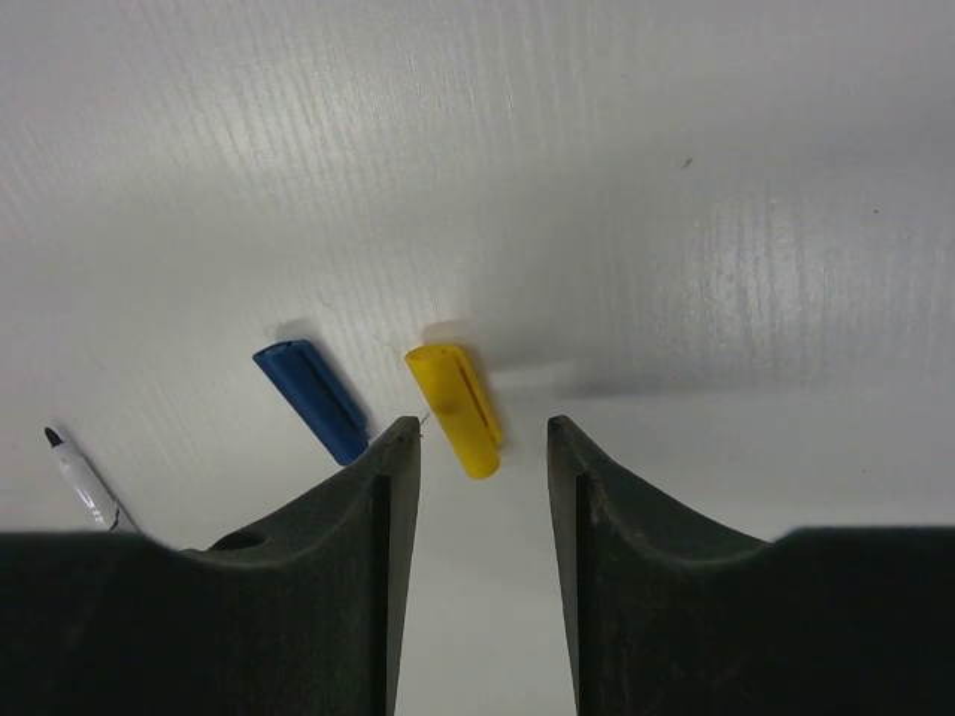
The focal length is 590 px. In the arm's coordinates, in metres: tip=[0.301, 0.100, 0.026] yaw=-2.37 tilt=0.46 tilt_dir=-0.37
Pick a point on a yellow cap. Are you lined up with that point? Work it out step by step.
Yellow cap: pixel (442, 372)
Where the gripper would land: (492, 402)
Gap right in the image ≈ -0.011 m
Gap up in the image ≈ 0.011 m
Image right, in the arm's axes = (cos(yaw), sin(yaw)) = (cos(-2.37), sin(-2.37)) = (-0.717, -0.697)
Image up, in the arm's axes = (-sin(yaw), cos(yaw)) = (0.697, -0.717)
Move = gap right × image right + gap up × image up = -0.011 × (-0.717, -0.697) + 0.011 × (0.697, -0.717) = (0.016, 0.000) m
New position = tip + move = (0.301, 0.100) + (0.016, 0.000) = (0.317, 0.100) m
Length of the move = √(0.016² + 0.000²) = 0.016 m
Lined up (within 0.02 m)? 0.016 < 0.02, so yes
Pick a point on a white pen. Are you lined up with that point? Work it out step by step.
White pen: pixel (108, 515)
Where the gripper would land: (492, 402)
Gap right in the image ≈ -0.143 m
Gap up in the image ≈ -0.064 m
Image right, in the arm's axes = (cos(yaw), sin(yaw)) = (cos(-2.37), sin(-2.37)) = (-0.717, -0.697)
Image up, in the arm's axes = (-sin(yaw), cos(yaw)) = (0.697, -0.717)
Move = gap right × image right + gap up × image up = -0.143 × (-0.717, -0.697) + (-0.064) × (0.697, -0.717) = (0.058, 0.146) m
New position = tip + move = (0.301, 0.100) + (0.058, 0.146) = (0.359, 0.246) m
Length of the move = √(0.058² + 0.146²) = 0.157 m
Lined up (within 0.02 m)? 0.157 ≥ 0.02, so no
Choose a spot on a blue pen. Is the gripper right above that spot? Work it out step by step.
Blue pen: pixel (296, 369)
Where the gripper would land: (492, 402)
Gap right in the image ≈ -0.054 m
Gap up in the image ≈ 0.008 m
Image right, in the arm's axes = (cos(yaw), sin(yaw)) = (cos(-2.37), sin(-2.37)) = (-0.717, -0.697)
Image up, in the arm's axes = (-sin(yaw), cos(yaw)) = (0.697, -0.717)
Move = gap right × image right + gap up × image up = -0.054 × (-0.717, -0.697) + 0.008 × (0.697, -0.717) = (0.044, 0.032) m
New position = tip + move = (0.301, 0.100) + (0.044, 0.032) = (0.345, 0.132) m
Length of the move = √(0.044² + 0.032²) = 0.054 m
Lined up (within 0.02 m)? 0.054 ≥ 0.02, so no
